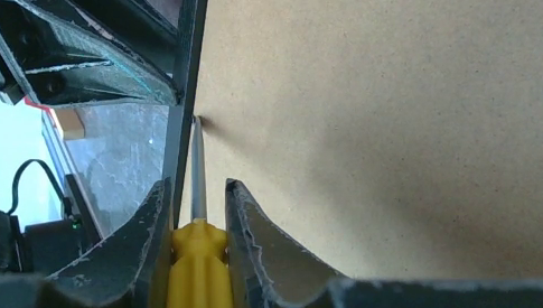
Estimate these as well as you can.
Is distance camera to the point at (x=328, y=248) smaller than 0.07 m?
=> no
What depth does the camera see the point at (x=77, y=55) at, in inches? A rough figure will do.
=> 9 in
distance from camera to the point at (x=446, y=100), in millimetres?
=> 116 mm
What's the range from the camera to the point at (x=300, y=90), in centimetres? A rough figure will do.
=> 16 cm
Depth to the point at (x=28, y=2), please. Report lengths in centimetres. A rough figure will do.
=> 20 cm
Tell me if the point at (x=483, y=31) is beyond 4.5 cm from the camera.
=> yes
